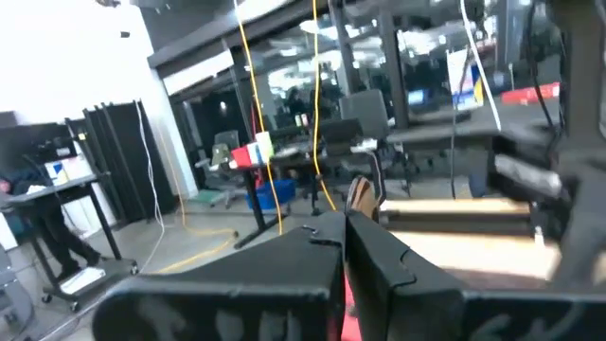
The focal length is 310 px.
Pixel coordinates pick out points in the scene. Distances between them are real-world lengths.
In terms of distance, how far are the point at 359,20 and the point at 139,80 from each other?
136.84 inches

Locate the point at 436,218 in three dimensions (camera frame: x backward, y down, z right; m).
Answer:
(-0.669, 0.098, 0.287)

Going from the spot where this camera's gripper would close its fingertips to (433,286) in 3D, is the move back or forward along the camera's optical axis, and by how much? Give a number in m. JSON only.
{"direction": "back", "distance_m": 0.052}

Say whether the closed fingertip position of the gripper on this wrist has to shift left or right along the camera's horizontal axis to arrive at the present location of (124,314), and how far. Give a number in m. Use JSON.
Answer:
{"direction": "left", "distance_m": 0.032}

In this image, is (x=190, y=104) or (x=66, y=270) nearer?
(x=66, y=270)

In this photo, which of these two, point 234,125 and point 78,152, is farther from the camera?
point 234,125

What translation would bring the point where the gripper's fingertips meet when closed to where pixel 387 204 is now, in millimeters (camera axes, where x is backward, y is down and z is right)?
(-711, 62, 209)

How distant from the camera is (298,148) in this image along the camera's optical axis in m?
2.520

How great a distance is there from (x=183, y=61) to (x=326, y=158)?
350.8 cm

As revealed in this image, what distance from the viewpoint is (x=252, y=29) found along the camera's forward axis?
377.5 centimetres

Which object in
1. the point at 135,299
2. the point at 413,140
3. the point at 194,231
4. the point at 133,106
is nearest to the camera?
the point at 135,299

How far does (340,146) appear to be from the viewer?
2134 millimetres

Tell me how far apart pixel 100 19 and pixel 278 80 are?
2792 millimetres

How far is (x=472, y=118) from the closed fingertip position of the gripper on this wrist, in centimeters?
100.2

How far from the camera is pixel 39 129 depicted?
8.456 ft

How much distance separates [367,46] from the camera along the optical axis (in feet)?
11.475

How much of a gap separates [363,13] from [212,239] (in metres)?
3.056

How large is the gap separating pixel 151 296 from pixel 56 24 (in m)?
5.518

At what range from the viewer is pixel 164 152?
5017mm

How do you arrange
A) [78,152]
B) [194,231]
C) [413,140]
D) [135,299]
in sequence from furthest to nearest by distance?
[194,231], [78,152], [413,140], [135,299]

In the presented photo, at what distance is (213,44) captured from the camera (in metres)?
4.227

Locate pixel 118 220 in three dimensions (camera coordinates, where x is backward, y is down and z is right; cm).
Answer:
(-468.5, 71.5, -288.1)

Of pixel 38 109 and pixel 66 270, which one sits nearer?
pixel 66 270

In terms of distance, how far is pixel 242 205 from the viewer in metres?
4.497

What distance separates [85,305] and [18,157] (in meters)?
1.359

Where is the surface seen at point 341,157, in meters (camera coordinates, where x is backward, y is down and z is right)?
(-2.105, -0.110, 0.242)

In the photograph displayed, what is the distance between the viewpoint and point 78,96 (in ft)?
13.775
